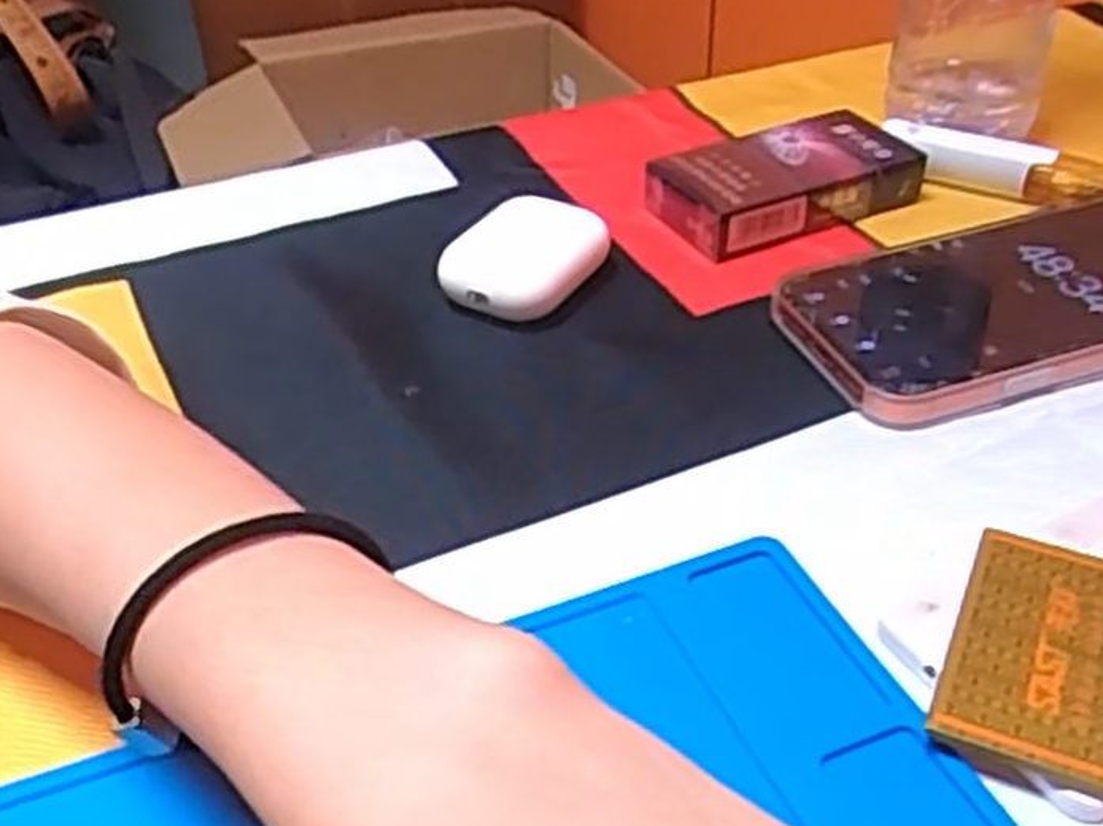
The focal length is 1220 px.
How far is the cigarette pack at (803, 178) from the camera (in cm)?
48.2
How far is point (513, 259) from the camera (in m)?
0.423
